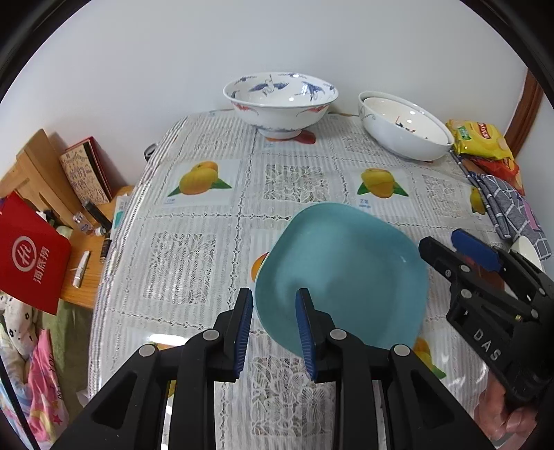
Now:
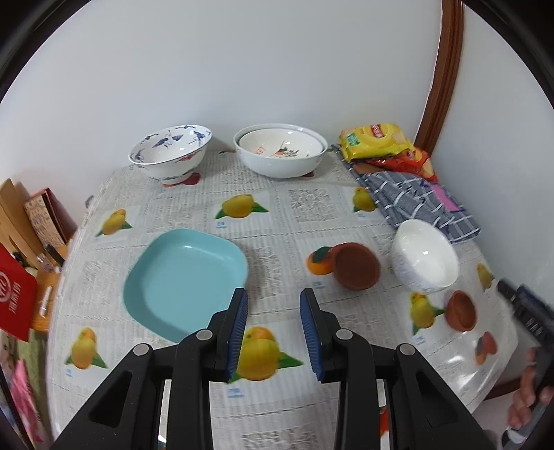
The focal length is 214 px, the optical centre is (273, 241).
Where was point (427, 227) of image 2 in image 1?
[529, 246]
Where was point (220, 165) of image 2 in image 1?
[335, 128]
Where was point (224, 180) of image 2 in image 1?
[348, 146]
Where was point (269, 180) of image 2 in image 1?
[396, 158]
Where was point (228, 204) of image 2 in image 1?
[368, 178]
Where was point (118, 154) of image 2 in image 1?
[194, 97]
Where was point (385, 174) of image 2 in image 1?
[494, 179]
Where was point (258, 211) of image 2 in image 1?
[399, 193]
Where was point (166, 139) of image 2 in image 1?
[266, 85]
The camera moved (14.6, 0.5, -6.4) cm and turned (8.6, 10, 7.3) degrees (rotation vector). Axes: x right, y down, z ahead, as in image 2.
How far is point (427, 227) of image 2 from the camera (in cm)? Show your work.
Match in image 1: (529, 246)
Lens distortion: too large to triangulate
Depth ≈ 28.5 cm
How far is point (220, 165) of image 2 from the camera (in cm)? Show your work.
Match in image 1: (335, 128)
Lens distortion: too large to triangulate
Depth ≈ 45.0 cm
